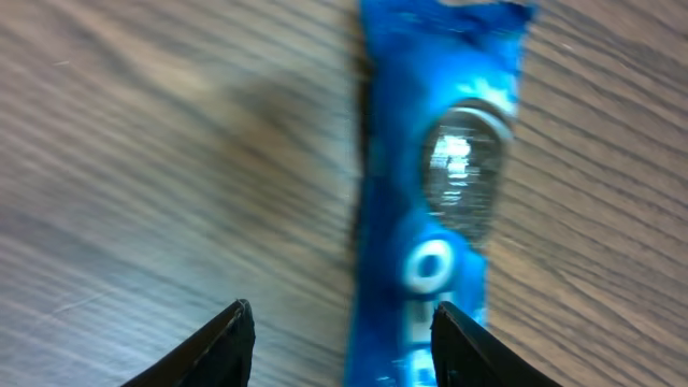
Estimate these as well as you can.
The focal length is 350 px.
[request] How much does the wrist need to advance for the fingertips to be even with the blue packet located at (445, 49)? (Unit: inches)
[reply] 1.7 in
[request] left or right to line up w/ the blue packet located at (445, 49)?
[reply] right
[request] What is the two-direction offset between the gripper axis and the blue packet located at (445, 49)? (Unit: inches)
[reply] right by 1.3 in, then up by 2.6 in
